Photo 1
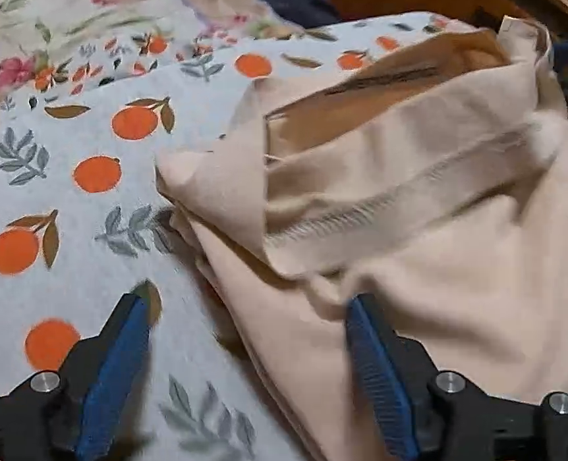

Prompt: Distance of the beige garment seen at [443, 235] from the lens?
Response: 5.0 inches

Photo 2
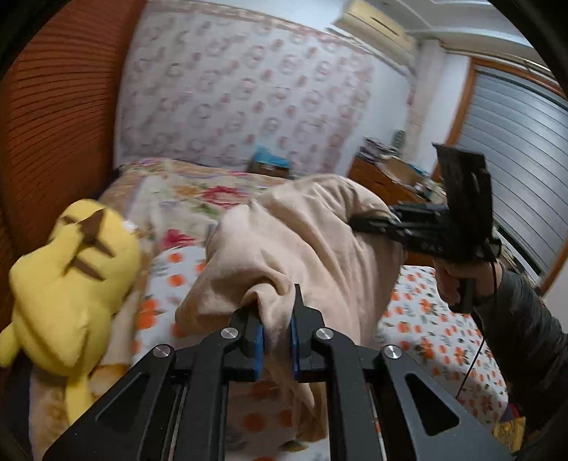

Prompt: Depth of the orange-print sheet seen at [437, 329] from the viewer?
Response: 12.0 inches

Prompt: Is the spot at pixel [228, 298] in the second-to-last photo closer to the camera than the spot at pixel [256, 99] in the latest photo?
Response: yes

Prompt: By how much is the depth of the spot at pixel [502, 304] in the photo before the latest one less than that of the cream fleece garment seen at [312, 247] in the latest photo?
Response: 1.5 inches

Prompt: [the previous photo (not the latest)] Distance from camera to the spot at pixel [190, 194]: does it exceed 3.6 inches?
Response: yes

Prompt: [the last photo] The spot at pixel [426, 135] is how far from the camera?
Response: 68.2 inches

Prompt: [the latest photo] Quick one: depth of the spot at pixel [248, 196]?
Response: 42.8 inches

